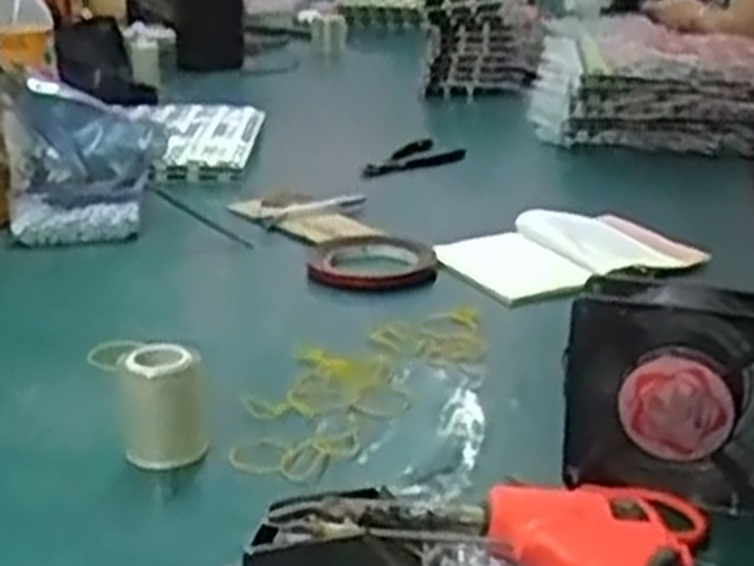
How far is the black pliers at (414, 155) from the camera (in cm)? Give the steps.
Edge pixels: (362, 169), (466, 150)
Real size parallel to the image plane ≈ 12.4 cm
Size in the image = sqrt((466 - 362)^2 + (169 - 150)^2) = 106 px
Focal length ≈ 1190 px
Depth = focal length * real size / size in the image = 1190 * 12.4 / 106 = 139.2 cm
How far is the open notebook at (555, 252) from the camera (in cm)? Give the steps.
Edge pixels: (434, 246), (709, 259)
Real size parallel to the image plane ≈ 24.5 cm
Size in the image = sqrt((709 - 434)^2 + (259 - 246)^2) = 275 px
Depth = focal length * real size / size in the image = 1190 * 24.5 / 275 = 106.0 cm
